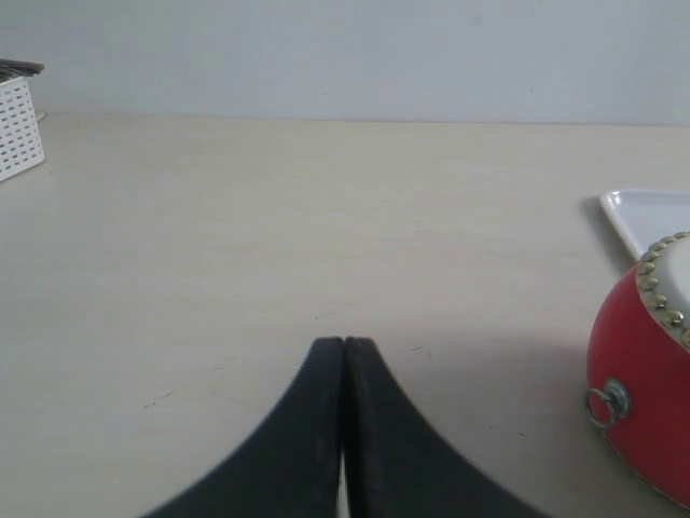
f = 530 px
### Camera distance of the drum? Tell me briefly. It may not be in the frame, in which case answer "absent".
Maybe 251 mm.

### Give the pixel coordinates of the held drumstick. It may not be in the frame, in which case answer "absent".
absent

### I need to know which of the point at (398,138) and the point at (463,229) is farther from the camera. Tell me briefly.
the point at (398,138)

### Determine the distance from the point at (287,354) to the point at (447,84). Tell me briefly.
~428 mm

